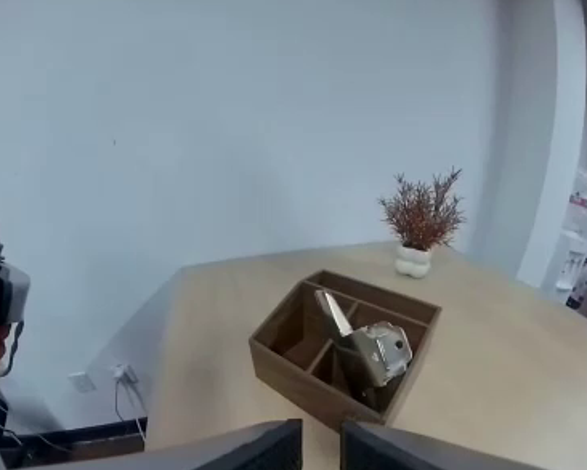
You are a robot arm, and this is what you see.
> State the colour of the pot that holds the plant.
The pot is white.
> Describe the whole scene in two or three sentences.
A light wooden table stands against a pale wall, with an open, divided wooden box on it holding a metallic object. A reddish plant in a white pot sits further back on the table. Dark gripper fingers show at the bottom edge, and there are cables and a wall socket at the lower left.
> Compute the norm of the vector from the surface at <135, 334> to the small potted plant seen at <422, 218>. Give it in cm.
90.2 centimeters
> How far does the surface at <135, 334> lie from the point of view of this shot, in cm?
69.0 centimeters
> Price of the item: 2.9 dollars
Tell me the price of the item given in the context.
The price of the item is 2.9 dollars.
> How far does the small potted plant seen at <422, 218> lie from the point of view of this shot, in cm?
51.0 centimeters
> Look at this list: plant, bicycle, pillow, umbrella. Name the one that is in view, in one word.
Plant
